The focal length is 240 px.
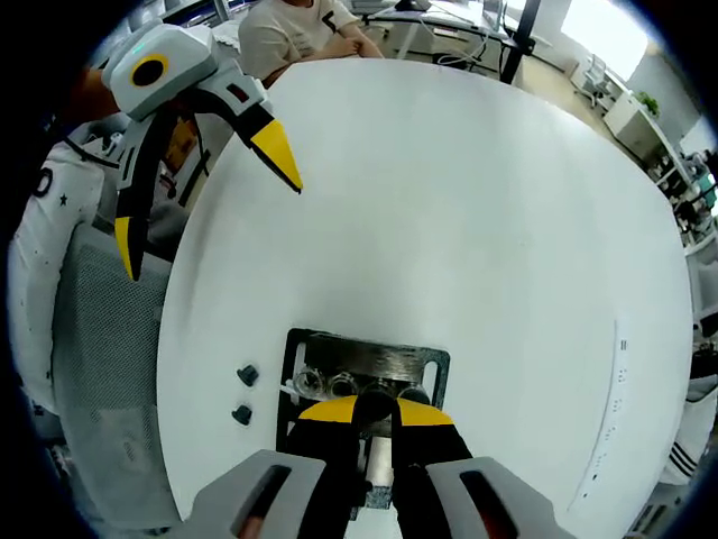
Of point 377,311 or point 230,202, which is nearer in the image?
point 377,311

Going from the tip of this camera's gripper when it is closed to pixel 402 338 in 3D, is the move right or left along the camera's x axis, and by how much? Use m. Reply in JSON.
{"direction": "right", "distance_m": 0.024}

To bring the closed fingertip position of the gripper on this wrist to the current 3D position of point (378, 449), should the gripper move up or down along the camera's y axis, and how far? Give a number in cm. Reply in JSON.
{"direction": "down", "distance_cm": 6.4}

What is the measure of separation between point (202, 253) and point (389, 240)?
0.209 metres

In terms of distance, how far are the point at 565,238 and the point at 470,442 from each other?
25.2 centimetres

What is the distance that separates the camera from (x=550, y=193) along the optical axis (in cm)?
22.7

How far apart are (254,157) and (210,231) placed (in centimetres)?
11.1

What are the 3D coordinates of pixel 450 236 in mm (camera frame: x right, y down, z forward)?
(77, -47, 215)

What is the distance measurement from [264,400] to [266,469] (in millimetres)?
166

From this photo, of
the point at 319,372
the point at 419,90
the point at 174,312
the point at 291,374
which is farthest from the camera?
the point at 419,90

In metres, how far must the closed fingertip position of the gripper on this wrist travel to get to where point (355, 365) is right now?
0.028

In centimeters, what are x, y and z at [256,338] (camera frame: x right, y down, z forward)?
(-10.4, 4.9, 19.9)

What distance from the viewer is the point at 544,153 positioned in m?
0.244

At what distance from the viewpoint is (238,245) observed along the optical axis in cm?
22.2

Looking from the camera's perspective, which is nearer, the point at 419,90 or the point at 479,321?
the point at 479,321

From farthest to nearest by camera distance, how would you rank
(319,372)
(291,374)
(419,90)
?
(419,90), (291,374), (319,372)

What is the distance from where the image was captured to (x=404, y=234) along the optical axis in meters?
0.217

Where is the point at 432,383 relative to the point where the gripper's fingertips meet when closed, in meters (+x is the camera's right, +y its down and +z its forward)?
(0.049, 0.021, 0.058)

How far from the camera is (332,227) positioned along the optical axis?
0.221 meters

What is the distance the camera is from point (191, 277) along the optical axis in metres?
0.216

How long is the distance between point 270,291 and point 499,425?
25.2 cm

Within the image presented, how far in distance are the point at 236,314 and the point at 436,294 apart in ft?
0.622

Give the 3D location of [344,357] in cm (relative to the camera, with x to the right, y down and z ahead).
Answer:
(-1.6, 4.7, 15.0)

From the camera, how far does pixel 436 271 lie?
0.208 metres

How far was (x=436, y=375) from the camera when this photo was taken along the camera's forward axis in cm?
18.4

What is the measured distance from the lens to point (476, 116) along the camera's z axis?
0.851 feet

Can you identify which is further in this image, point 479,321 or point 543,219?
point 543,219
